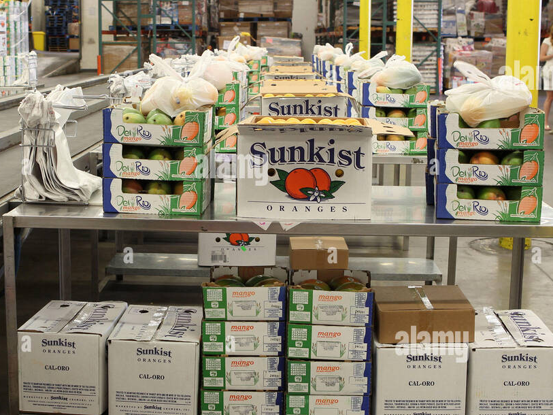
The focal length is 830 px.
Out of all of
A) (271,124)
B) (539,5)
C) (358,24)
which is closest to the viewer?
(271,124)

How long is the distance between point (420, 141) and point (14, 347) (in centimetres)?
263

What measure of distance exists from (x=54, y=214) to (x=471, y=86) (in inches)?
57.9

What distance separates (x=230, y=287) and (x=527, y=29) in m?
3.99

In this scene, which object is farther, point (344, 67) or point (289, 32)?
point (289, 32)

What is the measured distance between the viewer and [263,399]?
281 centimetres

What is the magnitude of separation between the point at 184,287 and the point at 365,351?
2466mm

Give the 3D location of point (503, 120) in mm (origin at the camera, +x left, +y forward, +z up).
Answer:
(-764, 2825, 295)

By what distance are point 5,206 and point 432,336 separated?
1669mm

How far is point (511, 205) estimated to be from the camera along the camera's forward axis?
9.06 feet

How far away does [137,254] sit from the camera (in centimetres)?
515

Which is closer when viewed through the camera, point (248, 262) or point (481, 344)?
point (481, 344)

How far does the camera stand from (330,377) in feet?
9.14

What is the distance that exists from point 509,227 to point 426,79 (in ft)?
47.9

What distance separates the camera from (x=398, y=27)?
1212cm

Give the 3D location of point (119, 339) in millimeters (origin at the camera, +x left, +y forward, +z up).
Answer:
(537, 2798, -452)

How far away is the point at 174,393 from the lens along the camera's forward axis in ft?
9.16

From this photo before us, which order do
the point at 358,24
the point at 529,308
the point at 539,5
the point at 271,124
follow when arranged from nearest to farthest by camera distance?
the point at 271,124, the point at 529,308, the point at 539,5, the point at 358,24

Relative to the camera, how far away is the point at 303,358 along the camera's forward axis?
2.79 meters

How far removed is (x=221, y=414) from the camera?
9.22 ft

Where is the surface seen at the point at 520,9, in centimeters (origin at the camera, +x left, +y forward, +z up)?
(-172, 593, 140)

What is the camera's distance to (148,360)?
2.80 meters

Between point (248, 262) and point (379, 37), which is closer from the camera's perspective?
point (248, 262)
